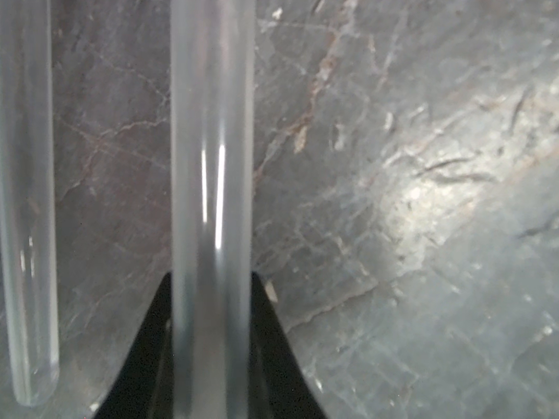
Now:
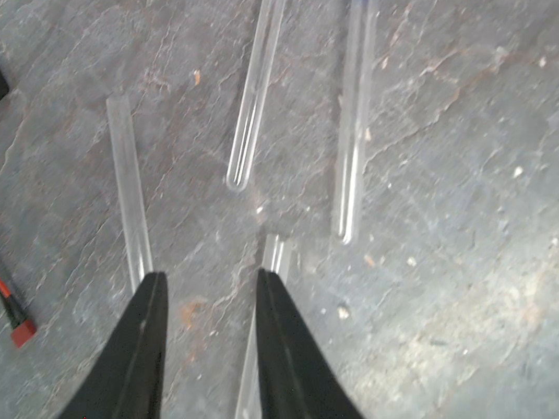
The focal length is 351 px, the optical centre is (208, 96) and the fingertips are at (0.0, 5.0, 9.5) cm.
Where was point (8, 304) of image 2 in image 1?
out of view
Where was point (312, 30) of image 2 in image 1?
[131, 64]
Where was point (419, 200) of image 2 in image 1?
[377, 410]
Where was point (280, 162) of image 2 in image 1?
[114, 335]
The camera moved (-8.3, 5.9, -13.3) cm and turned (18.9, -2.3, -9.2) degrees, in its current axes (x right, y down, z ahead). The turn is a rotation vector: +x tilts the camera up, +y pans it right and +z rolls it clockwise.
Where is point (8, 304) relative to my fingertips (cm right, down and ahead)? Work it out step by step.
Same point in image 1: out of view, so can't triangulate
Estimated depth ≈ 24.3 cm
Right of the camera ≈ -14.0 cm
Down from the camera ≈ 13.5 cm
From the fingertips = (right, down, depth) - fingertips = (-14.0, 13.5, 24.3) - (0.0, 5.0, 9.5) = (-14.0, 8.5, 14.8) cm
Is that point where the fingertips would close? no
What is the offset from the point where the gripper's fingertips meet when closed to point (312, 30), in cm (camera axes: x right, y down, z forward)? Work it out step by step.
Same point in image 1: (131, 64)
Lens distortion: small
Without the rotation = (131, 64) rotated by (-18.9, 2.3, 9.2) degrees = (141, 170)
Shift in x = 141 - 312 = -171 px
Pixels from centre = 141 - 208 = -67 px
Depth = (focal length × move right - pixels from centre × move ahead) / shift = (351 × (-8.3) - (-67) × (-13.3)) / (-171) = (-2913.3 - 891.1) / (-171) = -3804.4 / (-171) = 22.2 cm
Right of the camera ≈ 6.6 cm
Down from the camera ≈ -3.9 cm
From the fingertips = (right, down, depth) - fingertips = (6.6, -3.9, 22.2) - (0.0, 5.0, 9.5) = (6.6, -8.9, 12.7) cm
Is that point where the fingertips would close? no
